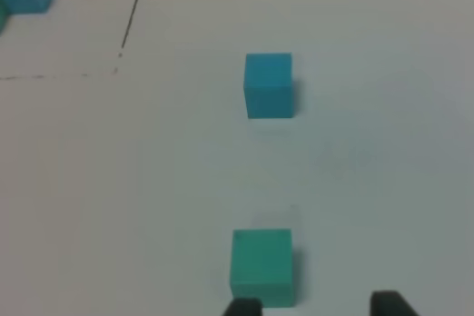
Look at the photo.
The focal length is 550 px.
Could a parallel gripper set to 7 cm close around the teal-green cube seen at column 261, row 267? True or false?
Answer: True
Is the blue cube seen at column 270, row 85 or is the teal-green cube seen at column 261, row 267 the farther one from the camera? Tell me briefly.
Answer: That would be the blue cube.
